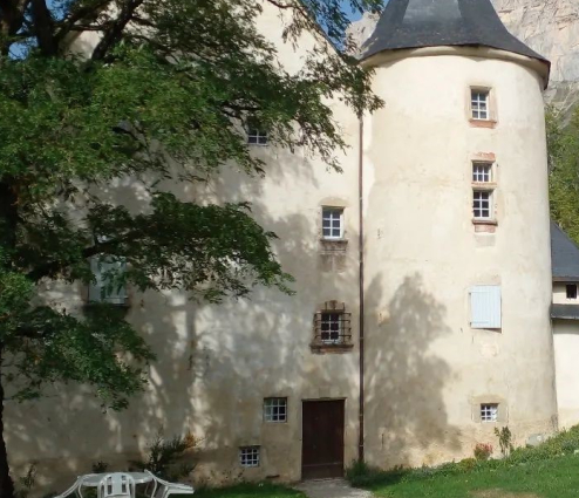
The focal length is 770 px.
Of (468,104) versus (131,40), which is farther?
(468,104)

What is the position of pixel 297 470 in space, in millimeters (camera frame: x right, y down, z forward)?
(181, 5036, 17721)

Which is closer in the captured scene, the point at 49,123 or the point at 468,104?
the point at 49,123

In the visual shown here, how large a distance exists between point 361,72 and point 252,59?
1810 millimetres

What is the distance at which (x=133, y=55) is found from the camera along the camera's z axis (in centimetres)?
977

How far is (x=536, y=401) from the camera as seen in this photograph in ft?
58.7

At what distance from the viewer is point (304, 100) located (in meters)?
11.6

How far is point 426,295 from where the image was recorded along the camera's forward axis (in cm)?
1787

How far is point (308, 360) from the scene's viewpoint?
1803 cm

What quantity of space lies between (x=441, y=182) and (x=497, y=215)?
1.56m

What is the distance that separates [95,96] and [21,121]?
97 cm

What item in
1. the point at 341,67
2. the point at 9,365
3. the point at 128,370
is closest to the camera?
the point at 128,370

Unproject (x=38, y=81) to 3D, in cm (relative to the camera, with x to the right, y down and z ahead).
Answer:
(-305, -204, 936)

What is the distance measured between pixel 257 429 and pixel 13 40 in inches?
405

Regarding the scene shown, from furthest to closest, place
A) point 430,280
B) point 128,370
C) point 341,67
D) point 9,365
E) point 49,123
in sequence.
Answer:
point 430,280
point 9,365
point 341,67
point 128,370
point 49,123

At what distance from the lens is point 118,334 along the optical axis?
10.4m

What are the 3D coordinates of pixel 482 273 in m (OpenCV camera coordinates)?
(4.50, 0.57, 17.85)

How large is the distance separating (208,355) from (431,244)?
577 centimetres

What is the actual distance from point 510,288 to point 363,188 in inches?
167

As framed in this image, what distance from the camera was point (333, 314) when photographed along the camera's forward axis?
1838cm

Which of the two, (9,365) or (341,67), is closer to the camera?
(341,67)

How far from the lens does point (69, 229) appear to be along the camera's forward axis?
11798 millimetres

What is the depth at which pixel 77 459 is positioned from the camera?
16.3 metres
